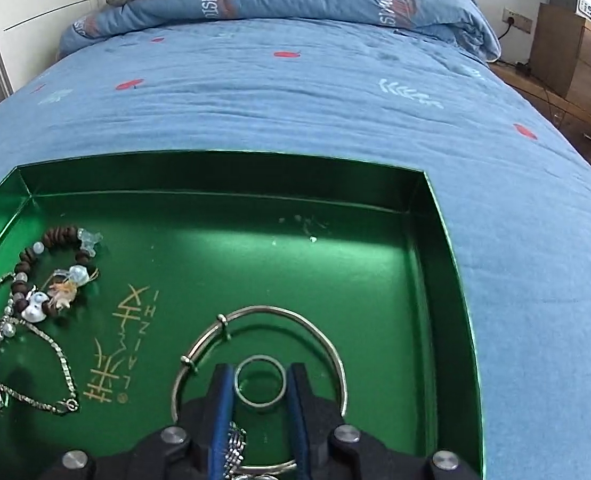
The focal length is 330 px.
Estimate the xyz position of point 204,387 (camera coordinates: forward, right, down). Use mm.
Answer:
(119, -36, 59)

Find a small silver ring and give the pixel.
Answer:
[261, 362]

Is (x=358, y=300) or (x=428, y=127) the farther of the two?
(x=428, y=127)

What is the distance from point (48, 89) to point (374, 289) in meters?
0.725

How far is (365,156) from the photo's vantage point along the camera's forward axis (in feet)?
0.835

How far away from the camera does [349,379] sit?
0.126 metres

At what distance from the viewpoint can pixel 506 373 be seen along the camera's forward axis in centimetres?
12.8

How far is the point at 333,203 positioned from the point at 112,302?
0.137 meters

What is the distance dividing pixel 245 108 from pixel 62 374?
11.20 inches

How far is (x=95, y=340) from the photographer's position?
12.9 centimetres

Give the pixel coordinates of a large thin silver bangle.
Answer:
(318,333)

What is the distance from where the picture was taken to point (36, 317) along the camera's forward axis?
0.124m

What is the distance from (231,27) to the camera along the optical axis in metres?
0.722

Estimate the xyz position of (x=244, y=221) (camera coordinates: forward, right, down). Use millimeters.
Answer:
(187, -29, -11)

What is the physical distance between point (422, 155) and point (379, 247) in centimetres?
13.5

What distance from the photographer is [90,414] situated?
0.104m

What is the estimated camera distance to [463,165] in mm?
261

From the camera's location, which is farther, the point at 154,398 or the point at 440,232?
the point at 440,232

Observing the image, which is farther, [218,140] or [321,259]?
[218,140]
